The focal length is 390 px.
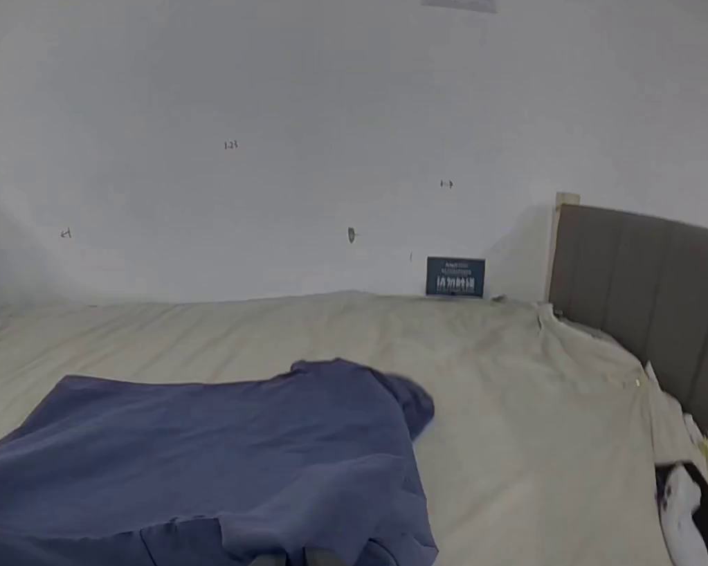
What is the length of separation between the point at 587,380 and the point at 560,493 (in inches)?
11.75

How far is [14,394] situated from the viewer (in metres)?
0.513

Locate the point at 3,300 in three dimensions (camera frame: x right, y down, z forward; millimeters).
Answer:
(-1428, -26, 1197)

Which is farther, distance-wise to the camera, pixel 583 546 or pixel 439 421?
pixel 439 421

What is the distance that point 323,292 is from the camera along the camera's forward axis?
3.909ft

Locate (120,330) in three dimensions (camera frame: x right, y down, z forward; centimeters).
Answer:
(-57.0, 9.3, 85.0)

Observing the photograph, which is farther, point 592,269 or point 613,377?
point 592,269

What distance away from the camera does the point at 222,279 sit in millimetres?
1186

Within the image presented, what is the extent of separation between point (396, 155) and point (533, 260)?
1.684ft

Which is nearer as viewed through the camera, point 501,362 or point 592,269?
point 501,362

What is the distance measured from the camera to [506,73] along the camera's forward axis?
104.3cm

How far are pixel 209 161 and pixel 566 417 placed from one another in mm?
1102

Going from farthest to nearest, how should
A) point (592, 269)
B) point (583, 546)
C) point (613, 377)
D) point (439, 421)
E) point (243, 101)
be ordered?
point (243, 101) → point (592, 269) → point (613, 377) → point (439, 421) → point (583, 546)

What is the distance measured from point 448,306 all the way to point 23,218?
1503mm

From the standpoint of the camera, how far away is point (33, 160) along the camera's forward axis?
1.086 m

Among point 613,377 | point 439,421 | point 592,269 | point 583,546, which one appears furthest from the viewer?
point 592,269

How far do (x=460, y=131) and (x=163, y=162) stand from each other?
2.877ft

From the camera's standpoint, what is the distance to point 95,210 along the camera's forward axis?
113.4cm

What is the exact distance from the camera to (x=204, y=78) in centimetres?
105.5

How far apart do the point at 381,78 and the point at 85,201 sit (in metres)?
1.012

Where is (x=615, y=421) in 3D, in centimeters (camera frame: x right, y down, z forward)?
(37.9, 16.8, 46.1)

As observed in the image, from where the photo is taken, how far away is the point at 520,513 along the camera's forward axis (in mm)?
327

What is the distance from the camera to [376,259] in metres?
1.172
